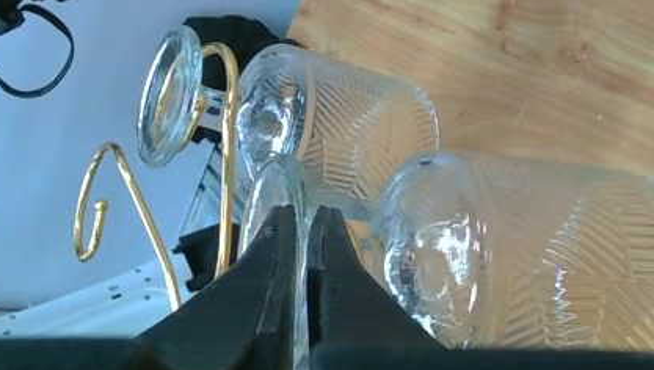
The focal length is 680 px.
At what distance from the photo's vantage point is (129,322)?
57.3 centimetres

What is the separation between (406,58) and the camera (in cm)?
65.9

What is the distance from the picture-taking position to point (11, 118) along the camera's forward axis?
30.93 inches

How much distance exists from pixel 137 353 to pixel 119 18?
32.13 inches

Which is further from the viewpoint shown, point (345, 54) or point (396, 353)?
point (345, 54)

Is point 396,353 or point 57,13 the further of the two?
point 57,13

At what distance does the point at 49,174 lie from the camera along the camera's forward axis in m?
0.84

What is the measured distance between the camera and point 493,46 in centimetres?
57.4

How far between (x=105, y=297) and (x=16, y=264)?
350 millimetres

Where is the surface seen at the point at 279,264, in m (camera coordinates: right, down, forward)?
(-0.007, 0.012, 0.108)

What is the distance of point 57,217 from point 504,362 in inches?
35.80

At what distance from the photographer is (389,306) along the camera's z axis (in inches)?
3.57

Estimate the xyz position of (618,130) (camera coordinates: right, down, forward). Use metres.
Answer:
(0.207, -0.039, 0.473)

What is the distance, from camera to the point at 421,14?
0.65 metres

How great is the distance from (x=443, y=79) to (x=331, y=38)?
19.3cm

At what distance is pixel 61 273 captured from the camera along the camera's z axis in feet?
2.99

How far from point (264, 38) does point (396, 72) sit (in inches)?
9.55

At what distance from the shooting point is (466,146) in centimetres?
58.0

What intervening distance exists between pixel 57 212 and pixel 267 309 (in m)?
0.85

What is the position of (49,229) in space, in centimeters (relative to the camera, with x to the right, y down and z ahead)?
(-35.6, 5.6, 87.4)
